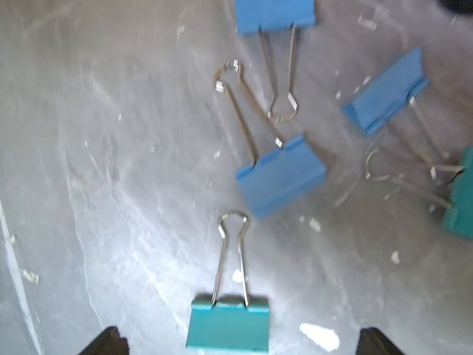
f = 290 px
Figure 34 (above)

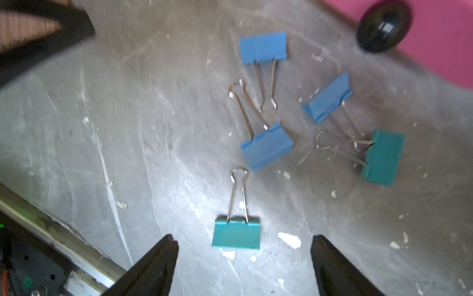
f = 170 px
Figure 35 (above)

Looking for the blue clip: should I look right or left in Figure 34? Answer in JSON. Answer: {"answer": "right"}
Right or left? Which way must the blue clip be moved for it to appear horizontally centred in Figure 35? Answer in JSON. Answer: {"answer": "left"}
